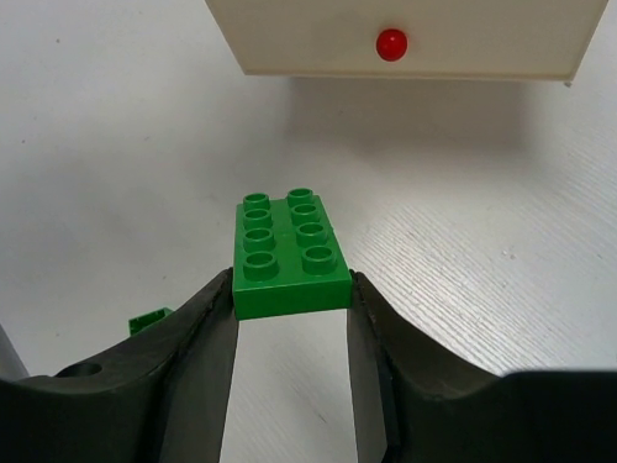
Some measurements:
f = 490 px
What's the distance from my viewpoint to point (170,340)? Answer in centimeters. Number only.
9.2
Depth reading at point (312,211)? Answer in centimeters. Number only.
15.8
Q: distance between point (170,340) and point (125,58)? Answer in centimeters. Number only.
49.8
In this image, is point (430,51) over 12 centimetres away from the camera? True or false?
true
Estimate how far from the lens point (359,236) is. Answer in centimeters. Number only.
38.0
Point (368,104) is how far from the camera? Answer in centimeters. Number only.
42.4
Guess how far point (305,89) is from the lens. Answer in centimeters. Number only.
44.6
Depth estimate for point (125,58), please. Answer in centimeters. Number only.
51.3
